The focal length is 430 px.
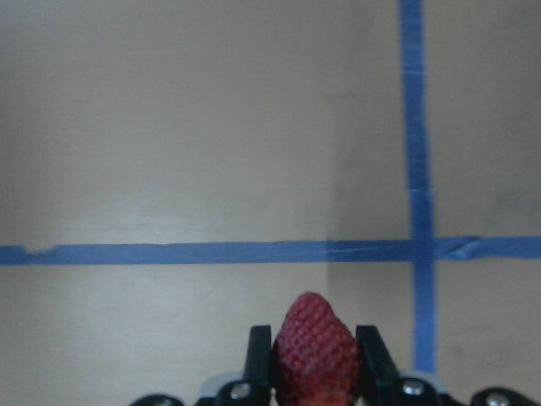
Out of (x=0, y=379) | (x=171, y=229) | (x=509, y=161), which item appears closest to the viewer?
(x=509, y=161)

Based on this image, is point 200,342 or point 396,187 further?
point 200,342

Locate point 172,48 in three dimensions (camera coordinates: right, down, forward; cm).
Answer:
(-4.4, -6.9, 19.3)

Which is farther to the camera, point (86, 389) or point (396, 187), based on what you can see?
point (86, 389)

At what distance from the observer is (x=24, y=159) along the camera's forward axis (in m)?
0.210

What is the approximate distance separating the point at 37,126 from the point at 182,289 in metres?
0.103

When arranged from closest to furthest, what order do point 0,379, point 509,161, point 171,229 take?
point 509,161, point 171,229, point 0,379

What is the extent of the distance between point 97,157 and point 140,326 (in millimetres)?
83

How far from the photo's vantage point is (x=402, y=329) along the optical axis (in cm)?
19.6

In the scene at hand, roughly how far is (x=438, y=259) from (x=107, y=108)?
164 millimetres

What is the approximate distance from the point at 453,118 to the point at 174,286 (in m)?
0.147

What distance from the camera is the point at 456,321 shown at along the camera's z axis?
19.2cm

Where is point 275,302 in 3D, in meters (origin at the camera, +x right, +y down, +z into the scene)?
(0.002, 0.046, 0.202)

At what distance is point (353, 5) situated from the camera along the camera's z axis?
18.1 centimetres

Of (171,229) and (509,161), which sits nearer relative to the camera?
(509,161)

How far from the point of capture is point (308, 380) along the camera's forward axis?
0.434 ft

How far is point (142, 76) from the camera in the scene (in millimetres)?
197

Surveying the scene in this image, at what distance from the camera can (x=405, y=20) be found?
0.179 m

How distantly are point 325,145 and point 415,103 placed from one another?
4.2 cm

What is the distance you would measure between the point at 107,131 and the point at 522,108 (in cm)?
18.2

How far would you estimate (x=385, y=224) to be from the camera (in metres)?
0.191

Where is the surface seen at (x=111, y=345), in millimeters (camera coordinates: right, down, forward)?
(-78, 70, 216)

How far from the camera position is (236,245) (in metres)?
0.201
